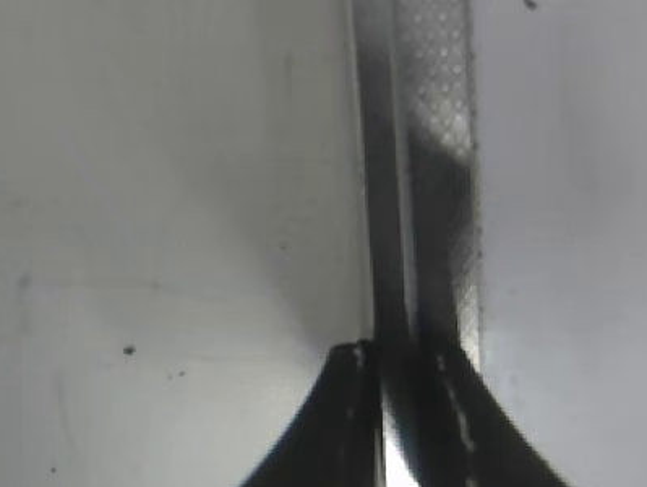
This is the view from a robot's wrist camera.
3D distance between point (x=193, y=10) and the frame strip at pixel (x=427, y=75):
3.2 centimetres
point (x=488, y=273) depth (from camera):
11.1 centimetres
point (x=250, y=142) to point (x=488, y=273) straight line:
3.8 centimetres
the frame strip at pixel (x=427, y=75) distance from viewpoint:
10.1 centimetres
point (x=456, y=471) distance from lens:
8.4 centimetres
